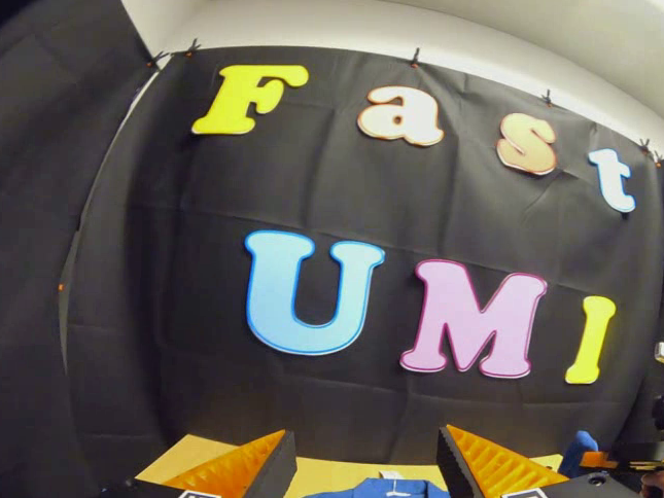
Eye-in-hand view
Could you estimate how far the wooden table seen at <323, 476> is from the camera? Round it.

59 cm

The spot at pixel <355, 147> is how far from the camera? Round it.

84 cm

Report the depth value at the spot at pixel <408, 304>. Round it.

76 cm

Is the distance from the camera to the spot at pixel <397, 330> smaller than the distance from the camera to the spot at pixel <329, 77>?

yes

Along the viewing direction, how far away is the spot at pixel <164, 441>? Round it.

72 cm

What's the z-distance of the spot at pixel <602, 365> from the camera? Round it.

70 cm

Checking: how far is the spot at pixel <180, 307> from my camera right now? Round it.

77 cm

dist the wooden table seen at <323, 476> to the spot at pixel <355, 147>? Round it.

94 cm

